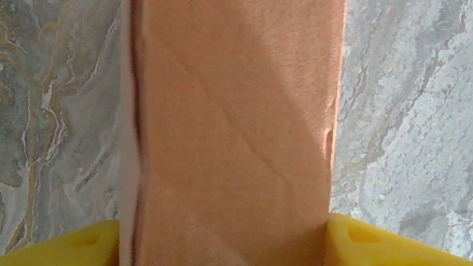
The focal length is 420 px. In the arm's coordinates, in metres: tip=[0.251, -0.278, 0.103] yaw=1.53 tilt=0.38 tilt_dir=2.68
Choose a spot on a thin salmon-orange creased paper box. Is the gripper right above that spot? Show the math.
Thin salmon-orange creased paper box: at (240, 41)
Where the gripper would land: (219, 243)
Error right in the image ≈ 0.001 m
Error up in the image ≈ 0.045 m
Image right, in the arm's axes = (cos(yaw), sin(yaw)) = (cos(1.53), sin(1.53)) = (0.041, 0.999)
Image up, in the arm's axes = (-sin(yaw), cos(yaw)) = (-0.999, 0.041)
Move = error right × image right + error up × image up = 0.001 × (0.041, 0.999) + 0.045 × (-0.999, 0.041) = (-0.045, 0.003) m
New position = tip + move = (0.251, -0.278) + (-0.045, 0.003) = (0.206, -0.275) m
Length of the move = √((-0.045)² + 0.003²) = 0.045 m
Lined up (within 0.02 m)? 0.045 ≥ 0.02, so no
